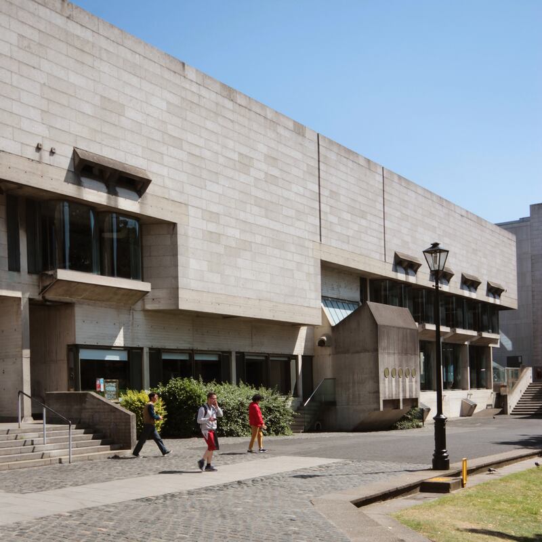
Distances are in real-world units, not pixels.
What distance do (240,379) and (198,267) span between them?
6282 millimetres

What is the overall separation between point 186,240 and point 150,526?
18229 millimetres

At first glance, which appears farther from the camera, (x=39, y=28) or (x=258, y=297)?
(x=258, y=297)

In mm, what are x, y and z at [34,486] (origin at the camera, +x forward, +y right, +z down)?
(14336, -4471, 4075)

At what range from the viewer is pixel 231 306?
29922mm

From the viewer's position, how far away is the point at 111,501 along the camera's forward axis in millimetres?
12570

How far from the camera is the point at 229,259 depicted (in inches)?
1187

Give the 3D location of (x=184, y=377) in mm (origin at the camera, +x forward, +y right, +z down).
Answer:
(29281, -3332, 4116)

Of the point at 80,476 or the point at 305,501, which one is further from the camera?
the point at 80,476

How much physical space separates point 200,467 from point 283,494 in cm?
346

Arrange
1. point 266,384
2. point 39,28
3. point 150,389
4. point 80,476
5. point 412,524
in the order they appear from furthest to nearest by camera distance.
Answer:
point 266,384 > point 150,389 > point 39,28 > point 80,476 > point 412,524

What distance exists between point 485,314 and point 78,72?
137 feet

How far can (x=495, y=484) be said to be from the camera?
598 inches

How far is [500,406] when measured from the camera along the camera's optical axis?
53.6m

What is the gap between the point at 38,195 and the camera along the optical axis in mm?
23234

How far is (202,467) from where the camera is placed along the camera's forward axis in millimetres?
16375

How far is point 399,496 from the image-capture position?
547 inches

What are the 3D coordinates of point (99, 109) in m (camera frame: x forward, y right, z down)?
(24.92, -5.64, -5.30)

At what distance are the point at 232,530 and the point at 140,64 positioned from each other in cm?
2028

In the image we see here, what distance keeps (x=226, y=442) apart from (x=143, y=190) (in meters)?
9.04

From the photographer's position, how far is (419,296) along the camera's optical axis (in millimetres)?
48438

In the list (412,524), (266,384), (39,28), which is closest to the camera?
(412,524)

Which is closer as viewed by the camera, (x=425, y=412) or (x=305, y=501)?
(x=305, y=501)
